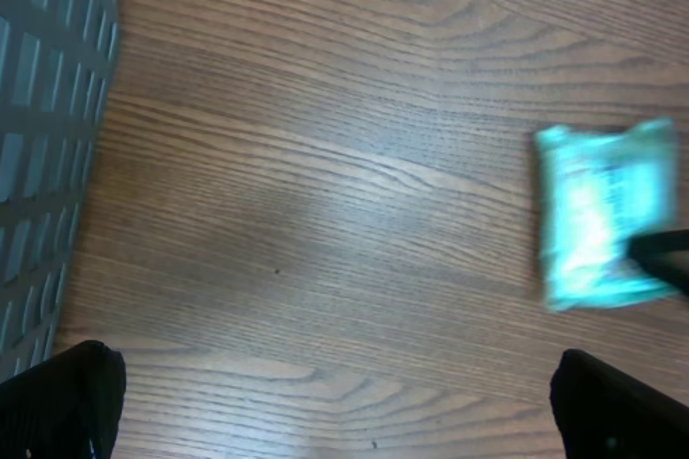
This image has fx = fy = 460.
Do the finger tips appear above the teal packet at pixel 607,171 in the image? no
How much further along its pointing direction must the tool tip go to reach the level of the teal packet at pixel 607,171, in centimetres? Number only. 23.9
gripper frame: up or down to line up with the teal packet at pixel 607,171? down
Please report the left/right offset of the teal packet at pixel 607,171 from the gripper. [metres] right 0.199
